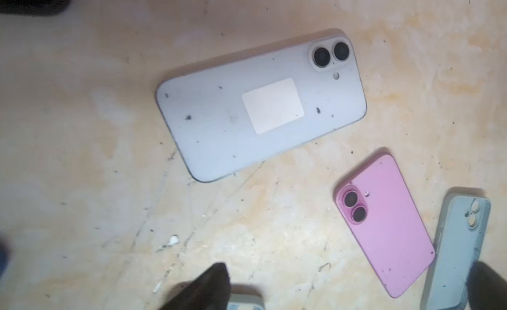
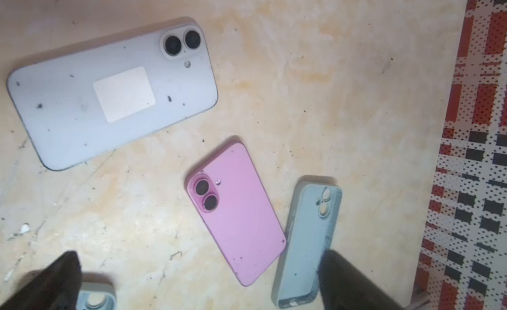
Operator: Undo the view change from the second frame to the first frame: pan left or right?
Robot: right
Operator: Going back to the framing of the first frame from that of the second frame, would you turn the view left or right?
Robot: left
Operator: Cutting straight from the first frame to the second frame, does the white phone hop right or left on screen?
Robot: left
